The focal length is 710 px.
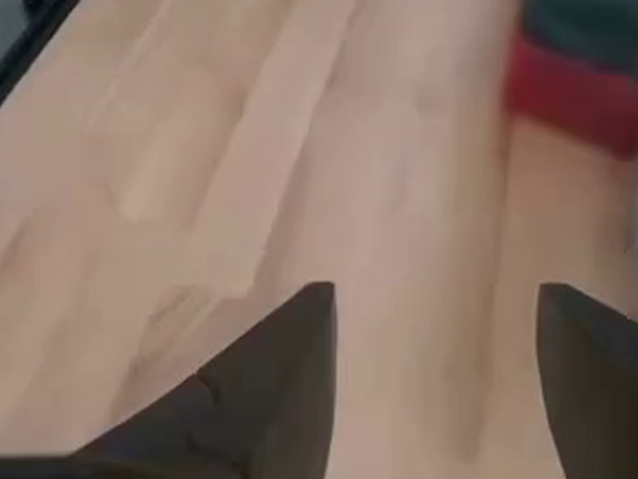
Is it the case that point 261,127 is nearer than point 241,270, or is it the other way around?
point 241,270

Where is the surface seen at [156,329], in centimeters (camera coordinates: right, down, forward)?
(-8.5, 4.7, 38.8)

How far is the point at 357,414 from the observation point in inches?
14.57

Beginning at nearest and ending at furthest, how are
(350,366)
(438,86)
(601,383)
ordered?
(601,383) < (350,366) < (438,86)

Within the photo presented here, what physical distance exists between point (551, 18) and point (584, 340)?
0.398 m

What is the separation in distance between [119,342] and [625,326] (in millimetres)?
331

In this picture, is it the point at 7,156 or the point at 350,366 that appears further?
the point at 7,156

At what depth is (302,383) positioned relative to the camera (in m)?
0.076

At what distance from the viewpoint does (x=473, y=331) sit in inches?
15.74

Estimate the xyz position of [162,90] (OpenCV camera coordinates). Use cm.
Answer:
(-10.4, -10.0, 48.1)

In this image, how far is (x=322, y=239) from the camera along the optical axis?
0.426m

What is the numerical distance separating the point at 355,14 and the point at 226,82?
4.82 inches

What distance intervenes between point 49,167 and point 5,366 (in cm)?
12.7

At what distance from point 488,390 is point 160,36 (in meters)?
0.332

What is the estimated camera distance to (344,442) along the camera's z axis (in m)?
0.362

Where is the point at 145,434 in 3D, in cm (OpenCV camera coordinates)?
(-1.5, 1.7, 6.4)

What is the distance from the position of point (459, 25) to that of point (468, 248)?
208 mm

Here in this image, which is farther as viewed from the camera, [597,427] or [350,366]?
[350,366]

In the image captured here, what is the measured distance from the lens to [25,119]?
1.507 feet

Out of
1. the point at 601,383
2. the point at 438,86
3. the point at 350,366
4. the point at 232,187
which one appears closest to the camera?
the point at 601,383

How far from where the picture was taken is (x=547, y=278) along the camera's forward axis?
42.1 centimetres

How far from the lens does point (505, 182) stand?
1.510 ft

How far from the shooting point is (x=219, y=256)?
0.415 m
